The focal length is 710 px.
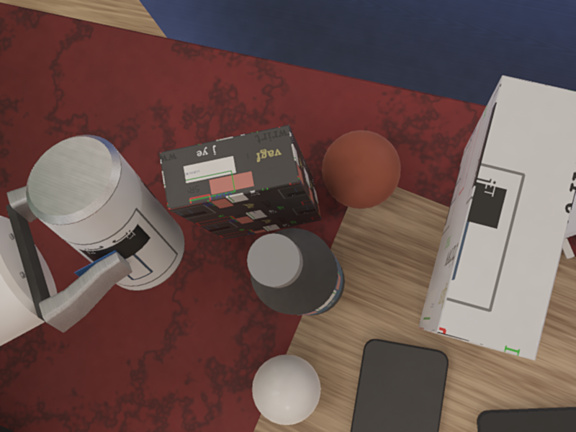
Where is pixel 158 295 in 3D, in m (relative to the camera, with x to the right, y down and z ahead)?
(-0.118, 0.072, 0.644)

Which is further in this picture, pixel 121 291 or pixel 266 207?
pixel 121 291

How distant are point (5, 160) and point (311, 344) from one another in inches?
13.47

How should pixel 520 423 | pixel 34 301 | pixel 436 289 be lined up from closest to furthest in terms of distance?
pixel 34 301, pixel 436 289, pixel 520 423

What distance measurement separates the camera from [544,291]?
41.5cm

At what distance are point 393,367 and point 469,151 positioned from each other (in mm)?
193

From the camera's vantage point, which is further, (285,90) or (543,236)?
(285,90)

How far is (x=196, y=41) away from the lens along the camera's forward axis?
136.9 centimetres

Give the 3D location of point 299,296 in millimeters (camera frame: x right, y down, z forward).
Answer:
(7, 52, 461)

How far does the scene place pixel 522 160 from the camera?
428mm

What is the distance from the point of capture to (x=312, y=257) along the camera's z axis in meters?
0.46

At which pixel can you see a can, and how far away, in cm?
(105, 209), 44.2 cm

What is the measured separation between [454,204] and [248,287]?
197 millimetres

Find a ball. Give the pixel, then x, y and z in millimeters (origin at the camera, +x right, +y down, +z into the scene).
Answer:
(286, 389), at (-1, 138, 561)

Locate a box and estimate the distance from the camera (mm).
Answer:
(241,183), 463 mm

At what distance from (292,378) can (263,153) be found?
19.9 cm

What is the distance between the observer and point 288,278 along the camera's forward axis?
1.306ft

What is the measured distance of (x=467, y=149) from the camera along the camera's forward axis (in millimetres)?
584

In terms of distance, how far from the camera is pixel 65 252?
0.66 meters

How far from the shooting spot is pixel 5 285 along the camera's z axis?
1.512 feet
